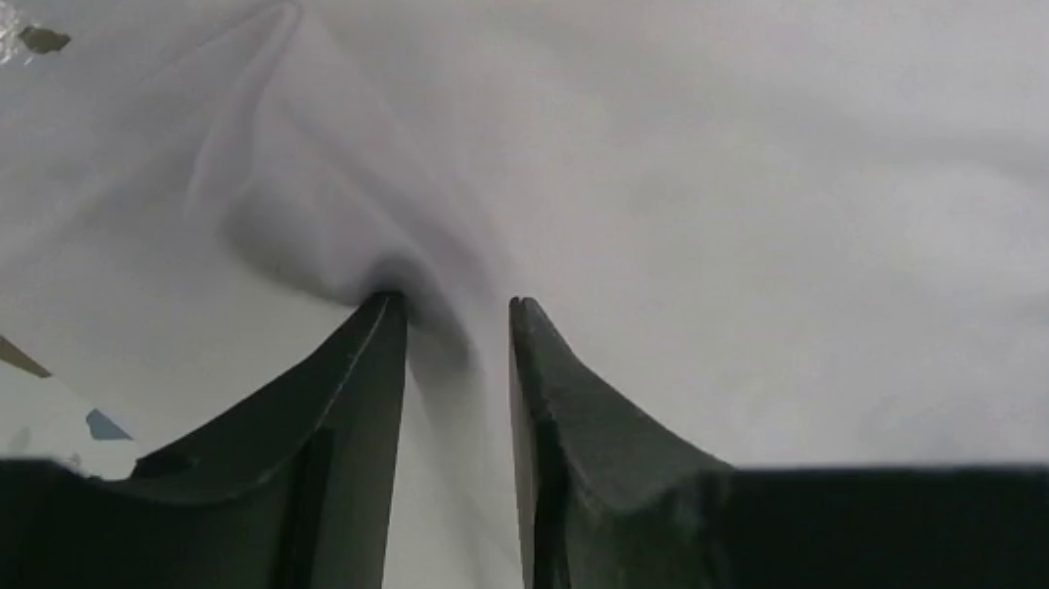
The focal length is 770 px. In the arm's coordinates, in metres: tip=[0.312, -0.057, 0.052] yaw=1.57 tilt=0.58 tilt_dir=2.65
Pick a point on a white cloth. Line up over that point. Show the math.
White cloth: at (699, 42)
Spot straight below the gripper: (409, 233)
Gap right in the image ≈ 0.078 m
Gap up in the image ≈ 0.043 m
Image right, in the arm's axes = (cos(yaw), sin(yaw)) = (cos(1.57), sin(1.57)) = (0.001, 1.000)
Image up, in the arm's axes = (-sin(yaw), cos(yaw)) = (-1.000, 0.001)
Move = gap right × image right + gap up × image up = 0.078 × (0.001, 1.000) + 0.043 × (-1.000, 0.001) = (-0.043, 0.078) m
Target = tip + move = (0.312, -0.057) + (-0.043, 0.078) = (0.269, 0.021) m
Length of the move = √((-0.043)² + 0.078²) = 0.089 m
Lined up before the move (within 0.02 m)? 0.089 ≥ 0.02, so no
